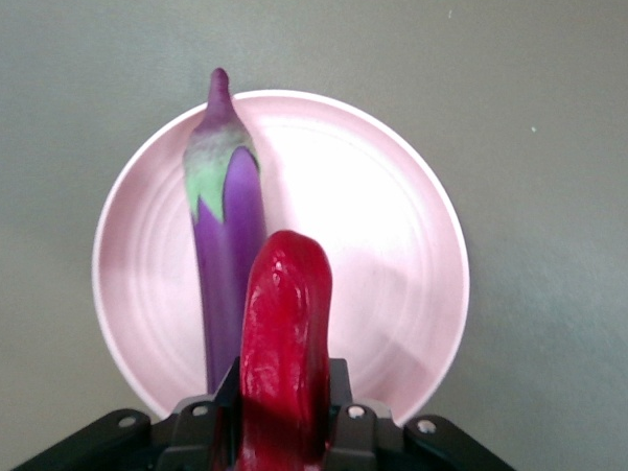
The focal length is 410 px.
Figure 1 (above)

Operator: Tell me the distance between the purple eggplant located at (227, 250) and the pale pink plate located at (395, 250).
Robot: about 91 mm
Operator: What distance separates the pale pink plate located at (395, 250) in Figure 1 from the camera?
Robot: about 219 mm
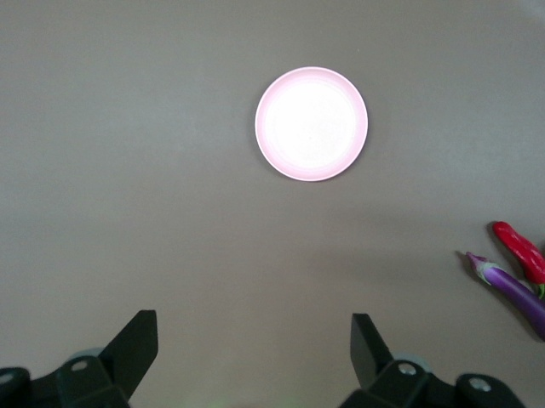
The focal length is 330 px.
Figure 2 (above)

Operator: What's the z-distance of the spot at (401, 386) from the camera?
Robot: about 96 mm
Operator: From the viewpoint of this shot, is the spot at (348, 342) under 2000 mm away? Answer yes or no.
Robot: yes
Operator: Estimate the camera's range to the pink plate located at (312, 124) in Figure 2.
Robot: about 600 mm
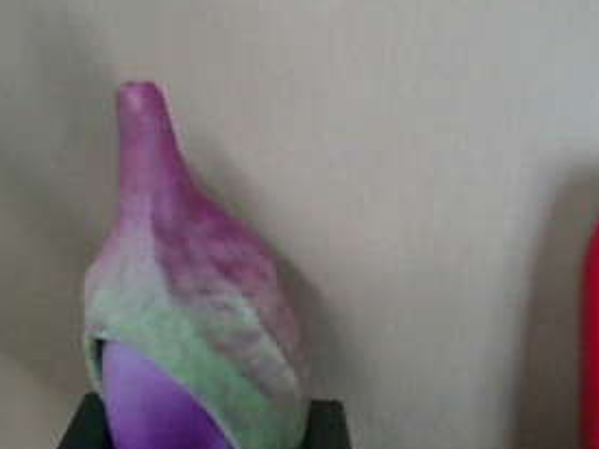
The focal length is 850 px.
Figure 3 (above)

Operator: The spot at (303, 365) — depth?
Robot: about 146 mm
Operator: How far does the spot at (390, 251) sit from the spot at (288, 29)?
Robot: about 49 mm
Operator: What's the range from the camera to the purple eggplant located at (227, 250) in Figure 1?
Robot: about 182 mm
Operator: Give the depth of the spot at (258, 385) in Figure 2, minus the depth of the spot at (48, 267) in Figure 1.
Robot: 425 mm
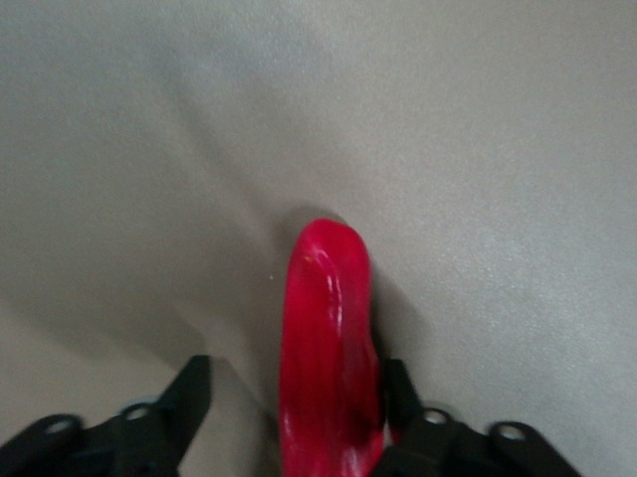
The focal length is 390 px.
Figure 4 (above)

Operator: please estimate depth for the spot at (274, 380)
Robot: about 151 mm
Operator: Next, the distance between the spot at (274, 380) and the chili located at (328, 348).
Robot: about 42 mm
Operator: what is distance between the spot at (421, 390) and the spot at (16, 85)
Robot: about 185 mm
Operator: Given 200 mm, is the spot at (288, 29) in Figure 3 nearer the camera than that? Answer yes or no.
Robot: yes
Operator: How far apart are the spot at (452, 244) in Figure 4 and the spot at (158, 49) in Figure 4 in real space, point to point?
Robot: about 123 mm
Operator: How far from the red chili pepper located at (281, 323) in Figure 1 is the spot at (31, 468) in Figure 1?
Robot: about 67 mm
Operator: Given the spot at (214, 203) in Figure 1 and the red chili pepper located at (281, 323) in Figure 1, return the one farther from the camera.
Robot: the spot at (214, 203) in Figure 1
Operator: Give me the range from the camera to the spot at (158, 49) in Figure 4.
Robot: about 131 mm
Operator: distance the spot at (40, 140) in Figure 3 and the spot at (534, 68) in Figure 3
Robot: about 99 mm
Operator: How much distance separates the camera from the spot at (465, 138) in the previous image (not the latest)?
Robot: about 167 mm
